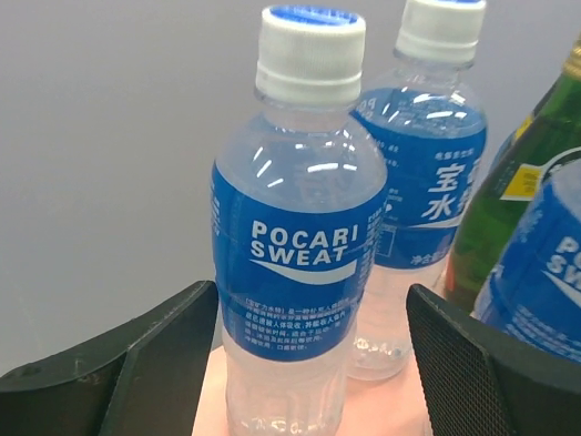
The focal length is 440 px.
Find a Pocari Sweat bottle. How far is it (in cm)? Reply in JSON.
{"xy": [297, 185], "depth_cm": 12.8}
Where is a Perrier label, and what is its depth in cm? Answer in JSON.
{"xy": [561, 134], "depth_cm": 23.3}
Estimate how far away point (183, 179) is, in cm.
49.7
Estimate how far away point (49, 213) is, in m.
0.457
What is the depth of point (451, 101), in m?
0.174
